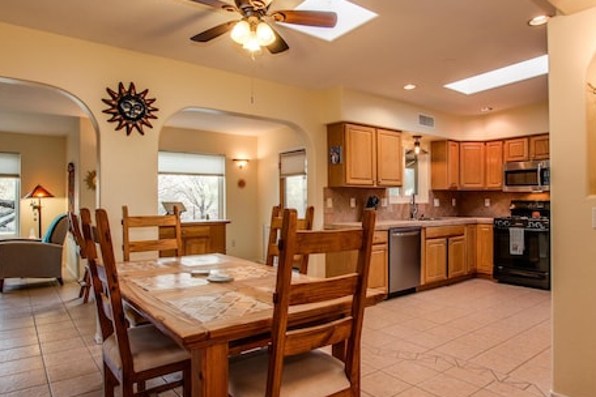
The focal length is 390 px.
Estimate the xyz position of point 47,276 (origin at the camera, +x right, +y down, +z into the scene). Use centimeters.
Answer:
(-340, 106, 553)

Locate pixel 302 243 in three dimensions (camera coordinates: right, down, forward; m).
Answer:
(0.02, 0.15, 1.30)

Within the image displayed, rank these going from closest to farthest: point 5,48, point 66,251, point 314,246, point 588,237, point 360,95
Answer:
point 314,246 → point 588,237 → point 5,48 → point 360,95 → point 66,251

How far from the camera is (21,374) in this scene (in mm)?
2828

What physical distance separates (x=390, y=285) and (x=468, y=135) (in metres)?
3.08

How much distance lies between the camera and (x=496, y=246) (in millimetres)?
5363

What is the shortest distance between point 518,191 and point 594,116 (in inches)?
144

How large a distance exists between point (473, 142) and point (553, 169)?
411cm

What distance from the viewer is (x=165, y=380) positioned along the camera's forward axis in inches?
107

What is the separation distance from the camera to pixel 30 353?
3.20 meters

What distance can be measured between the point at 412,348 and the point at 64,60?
3.71m

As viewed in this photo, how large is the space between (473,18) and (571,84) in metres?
0.95

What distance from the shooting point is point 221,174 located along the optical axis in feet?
25.0

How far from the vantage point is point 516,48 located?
331 centimetres

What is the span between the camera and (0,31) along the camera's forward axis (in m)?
3.05

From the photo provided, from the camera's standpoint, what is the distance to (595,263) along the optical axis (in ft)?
6.88

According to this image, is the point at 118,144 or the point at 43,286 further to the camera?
the point at 43,286

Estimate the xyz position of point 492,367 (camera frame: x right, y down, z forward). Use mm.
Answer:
(1395, 1209, 2712)

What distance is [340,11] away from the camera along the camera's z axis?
301cm

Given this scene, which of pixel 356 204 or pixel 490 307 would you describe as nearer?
pixel 490 307

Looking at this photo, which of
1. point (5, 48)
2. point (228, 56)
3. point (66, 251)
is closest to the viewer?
point (5, 48)

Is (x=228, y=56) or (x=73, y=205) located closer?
(x=228, y=56)

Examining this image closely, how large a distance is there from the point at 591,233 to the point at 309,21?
2.07m
